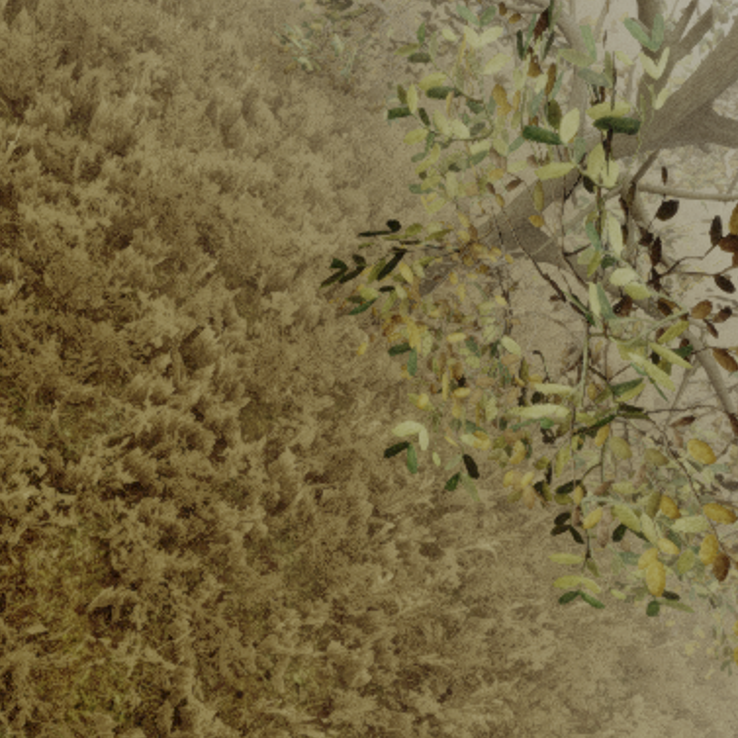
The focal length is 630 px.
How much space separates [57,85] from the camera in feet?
19.0

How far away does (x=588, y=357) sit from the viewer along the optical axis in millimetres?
2443

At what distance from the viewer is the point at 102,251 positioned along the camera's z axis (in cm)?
542

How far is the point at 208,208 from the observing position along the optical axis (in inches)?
235

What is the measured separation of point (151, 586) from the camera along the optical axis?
3965 millimetres

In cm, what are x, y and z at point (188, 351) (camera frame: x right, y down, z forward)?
(-161, -13, 545)

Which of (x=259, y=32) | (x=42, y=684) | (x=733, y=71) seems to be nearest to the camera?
(x=42, y=684)

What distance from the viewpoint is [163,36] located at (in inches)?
277

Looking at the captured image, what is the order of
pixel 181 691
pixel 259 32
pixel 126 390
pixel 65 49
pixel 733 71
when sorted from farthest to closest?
pixel 259 32 > pixel 65 49 > pixel 733 71 > pixel 126 390 > pixel 181 691

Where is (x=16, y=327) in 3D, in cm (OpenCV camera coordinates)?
(-248, -28, 422)

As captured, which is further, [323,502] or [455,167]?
[323,502]

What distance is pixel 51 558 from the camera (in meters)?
3.80

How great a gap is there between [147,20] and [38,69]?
5.38ft

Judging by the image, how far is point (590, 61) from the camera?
6.77 feet

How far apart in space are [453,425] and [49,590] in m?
2.90

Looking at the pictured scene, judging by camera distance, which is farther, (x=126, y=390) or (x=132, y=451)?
(x=126, y=390)

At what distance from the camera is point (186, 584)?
4.38 metres

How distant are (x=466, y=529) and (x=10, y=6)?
255 inches

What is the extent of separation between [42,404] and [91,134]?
8.37 feet

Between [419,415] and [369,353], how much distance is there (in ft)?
2.85

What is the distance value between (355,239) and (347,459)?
108 inches

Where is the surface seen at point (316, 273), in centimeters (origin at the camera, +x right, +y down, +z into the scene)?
(-59, -94, 667)

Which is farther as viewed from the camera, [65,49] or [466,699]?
[65,49]
